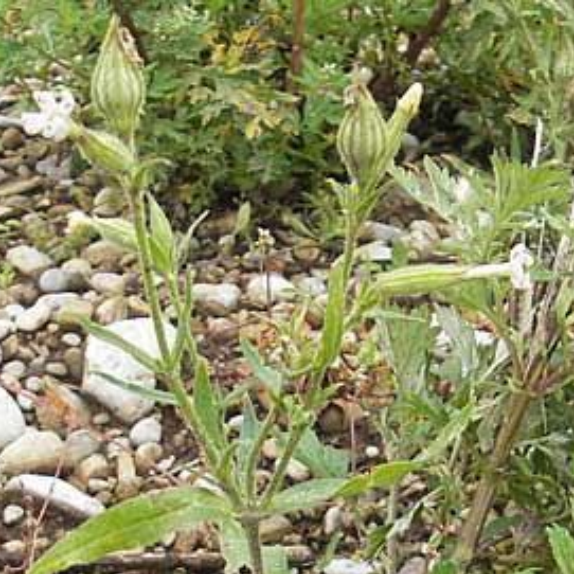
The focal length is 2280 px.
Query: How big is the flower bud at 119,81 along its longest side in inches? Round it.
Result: 1 inch.
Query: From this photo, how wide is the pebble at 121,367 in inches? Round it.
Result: 1 inch.
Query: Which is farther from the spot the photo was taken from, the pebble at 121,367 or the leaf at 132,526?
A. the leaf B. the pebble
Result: B. the pebble
